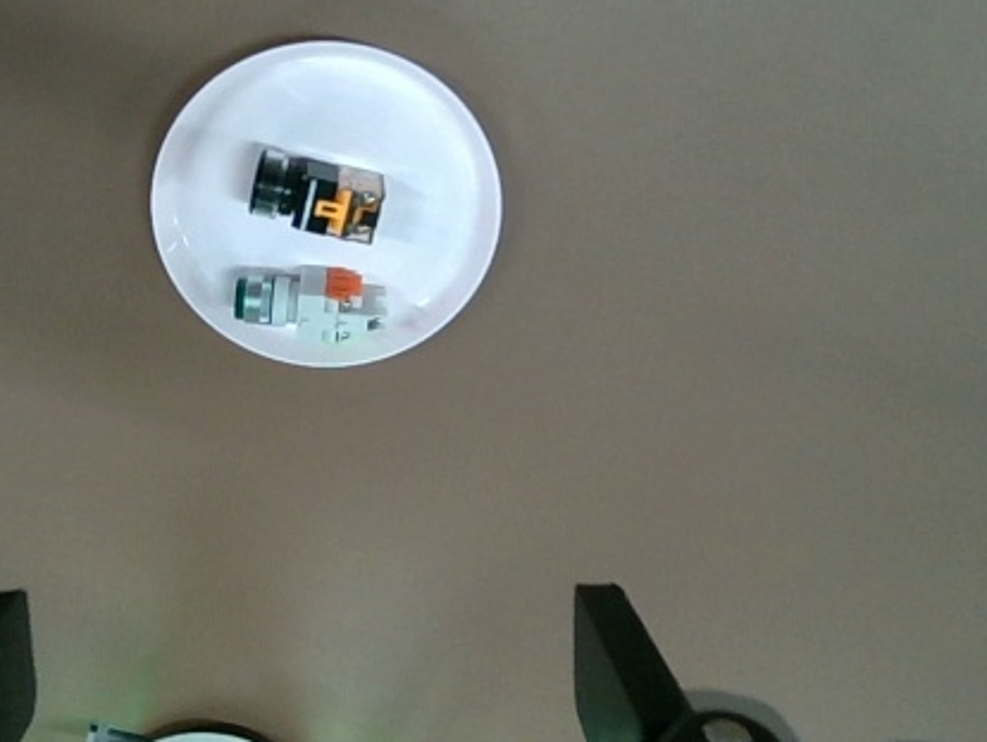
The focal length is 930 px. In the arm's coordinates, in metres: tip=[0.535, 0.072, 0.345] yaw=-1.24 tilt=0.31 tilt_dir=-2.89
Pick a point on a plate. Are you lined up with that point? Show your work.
Plate: at (349, 103)
Spot straight below the gripper: (349, 112)
Gap right in the image ≈ -0.001 m
Gap up in the image ≈ 0.004 m
Image right, in the arm's axes = (cos(yaw), sin(yaw)) = (cos(-1.24), sin(-1.24)) = (0.325, -0.946)
Image up, in the arm's axes = (-sin(yaw), cos(yaw)) = (0.946, 0.325)
Move = gap right × image right + gap up × image up = -0.001 × (0.325, -0.946) + 0.004 × (0.946, 0.325) = (0.003, 0.002) m
Target = tip + move = (0.535, 0.072) + (0.003, 0.002) = (0.538, 0.074) m
Distance to move = √(0.003² + 0.002²) = 0.004 m
Lined up (within 0.02 m)? 0.004 < 0.02, so yes
